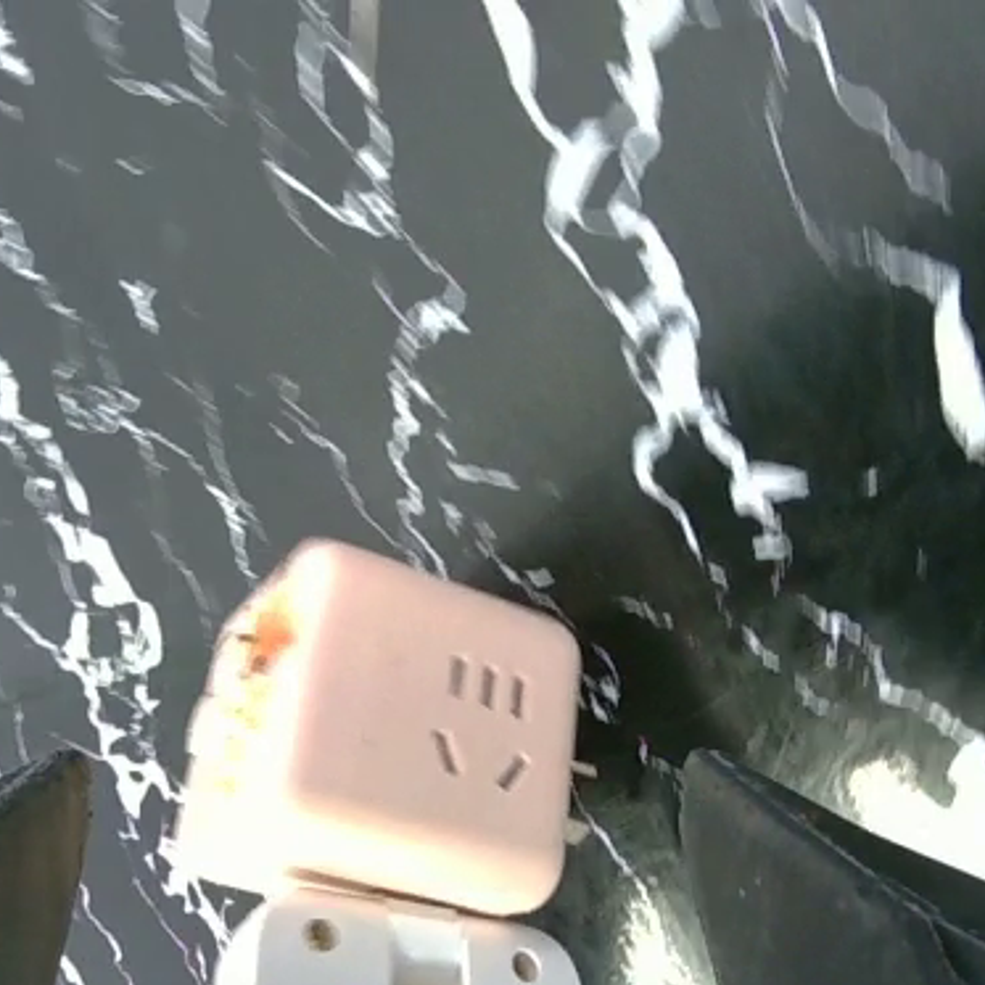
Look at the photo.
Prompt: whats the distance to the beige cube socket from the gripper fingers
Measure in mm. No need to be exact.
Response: 28 mm

